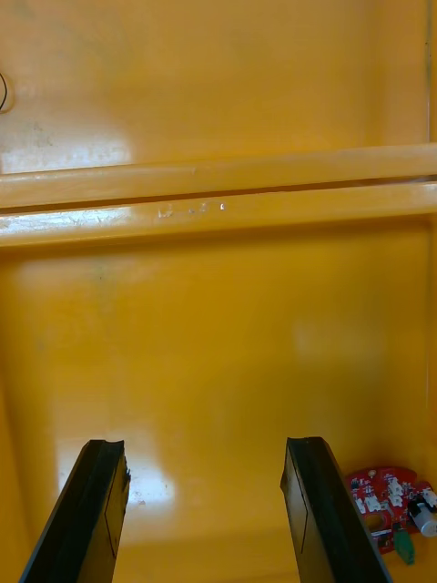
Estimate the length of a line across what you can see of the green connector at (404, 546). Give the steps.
Physical span ≈ 1.3 cm
Opposite edges: (395, 549), (412, 544)
Apparent span = √((412 − 395)² + (549 − 544)²) = 18 px
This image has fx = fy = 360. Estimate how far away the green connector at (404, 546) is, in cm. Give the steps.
Distance = focal length × physical span / apparent span = 360 × 1.3 / 18 = 26.0 cm
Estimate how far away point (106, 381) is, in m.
0.24
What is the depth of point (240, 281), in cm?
23.9
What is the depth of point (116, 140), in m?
0.22
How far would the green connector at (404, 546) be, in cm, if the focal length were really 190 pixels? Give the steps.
Distance = focal length × physical span / apparent span = 190 × 1.3 / 18 = 13.7 cm
